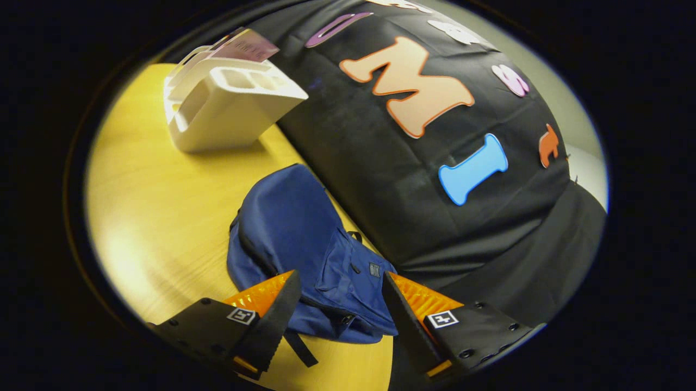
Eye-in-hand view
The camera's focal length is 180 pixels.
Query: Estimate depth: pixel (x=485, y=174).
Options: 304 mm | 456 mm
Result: 456 mm
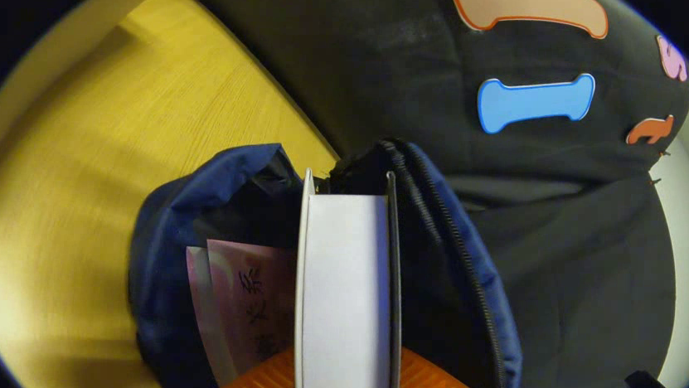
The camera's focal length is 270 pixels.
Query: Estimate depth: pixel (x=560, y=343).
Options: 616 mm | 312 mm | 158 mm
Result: 616 mm
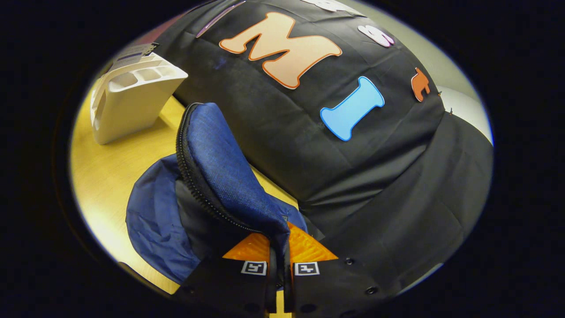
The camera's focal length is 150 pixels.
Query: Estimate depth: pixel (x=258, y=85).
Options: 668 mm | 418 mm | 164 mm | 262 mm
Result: 418 mm
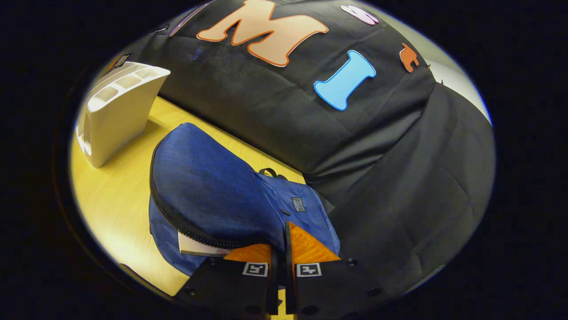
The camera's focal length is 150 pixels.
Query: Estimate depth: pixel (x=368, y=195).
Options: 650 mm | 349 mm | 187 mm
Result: 650 mm
